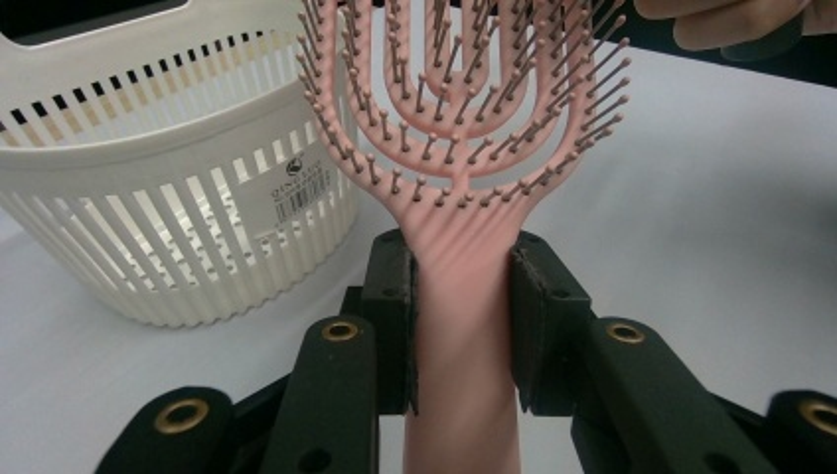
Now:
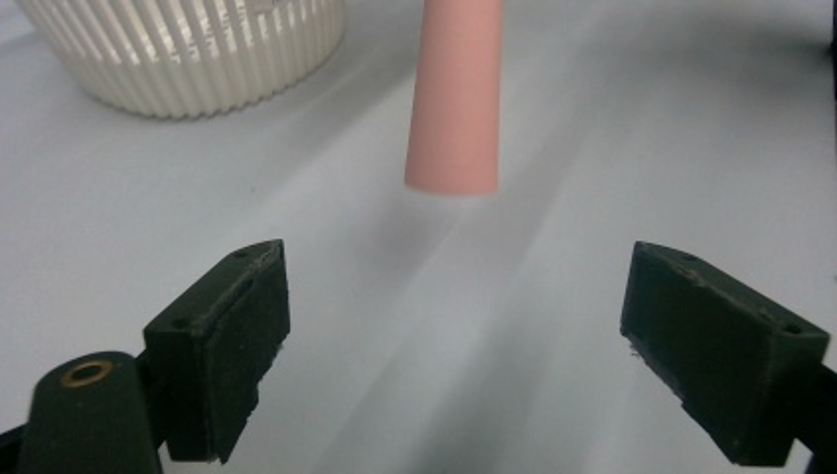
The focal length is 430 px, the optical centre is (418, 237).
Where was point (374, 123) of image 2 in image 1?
hidden
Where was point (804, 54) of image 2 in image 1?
out of view
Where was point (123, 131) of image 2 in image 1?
[130, 338]
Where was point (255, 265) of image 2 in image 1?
on the gripper
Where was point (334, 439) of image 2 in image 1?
out of view
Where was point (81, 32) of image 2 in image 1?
[93, 265]
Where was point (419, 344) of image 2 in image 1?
out of view
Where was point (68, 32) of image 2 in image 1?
[81, 264]
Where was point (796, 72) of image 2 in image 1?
out of view
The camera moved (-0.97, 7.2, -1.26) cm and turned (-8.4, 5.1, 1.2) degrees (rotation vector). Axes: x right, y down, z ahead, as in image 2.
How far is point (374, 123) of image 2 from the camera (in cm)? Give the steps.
Match in image 1: hidden, so can't triangulate
Depth by eye ≈ 21.7 cm
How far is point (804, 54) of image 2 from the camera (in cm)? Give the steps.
Match in image 1: out of view, so can't triangulate
Depth by eye ≈ 28.6 cm
